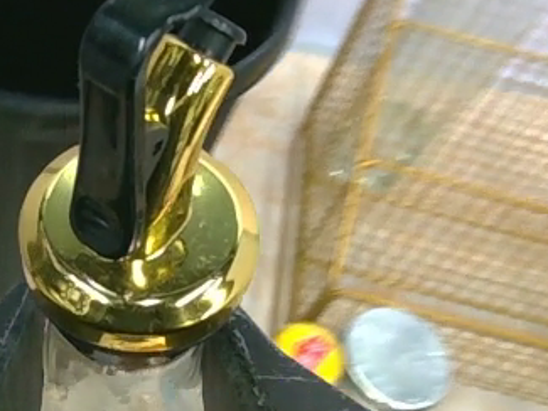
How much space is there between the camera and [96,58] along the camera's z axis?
2.81 inches

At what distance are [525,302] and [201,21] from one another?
605 millimetres

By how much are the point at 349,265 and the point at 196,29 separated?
1.747 feet

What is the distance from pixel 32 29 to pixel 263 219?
0.241 metres

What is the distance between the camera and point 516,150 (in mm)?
740

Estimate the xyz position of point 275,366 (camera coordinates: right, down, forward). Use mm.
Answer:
(0, 22, 102)

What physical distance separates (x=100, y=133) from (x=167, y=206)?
17mm

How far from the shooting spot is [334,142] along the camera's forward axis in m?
0.583

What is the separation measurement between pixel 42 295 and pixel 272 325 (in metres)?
0.469

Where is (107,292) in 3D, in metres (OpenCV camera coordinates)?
(-0.022, 0.011, 0.094)

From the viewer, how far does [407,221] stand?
0.654m

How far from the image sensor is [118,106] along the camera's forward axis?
0.075 m

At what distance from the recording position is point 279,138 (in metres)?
0.665

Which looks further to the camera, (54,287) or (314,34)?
(314,34)

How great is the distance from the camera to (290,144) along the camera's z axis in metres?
0.666

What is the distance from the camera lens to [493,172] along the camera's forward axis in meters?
0.715

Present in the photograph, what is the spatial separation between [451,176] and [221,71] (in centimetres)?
63.2

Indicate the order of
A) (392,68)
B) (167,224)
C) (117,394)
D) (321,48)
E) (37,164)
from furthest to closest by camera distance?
(321,48) > (392,68) > (37,164) > (117,394) > (167,224)

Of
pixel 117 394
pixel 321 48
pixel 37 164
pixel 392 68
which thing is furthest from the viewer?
pixel 321 48

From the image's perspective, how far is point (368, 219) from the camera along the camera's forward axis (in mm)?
641

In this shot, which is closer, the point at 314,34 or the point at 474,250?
the point at 474,250

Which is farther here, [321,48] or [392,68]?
[321,48]

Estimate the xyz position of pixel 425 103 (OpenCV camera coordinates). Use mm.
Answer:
(99, -69, 528)
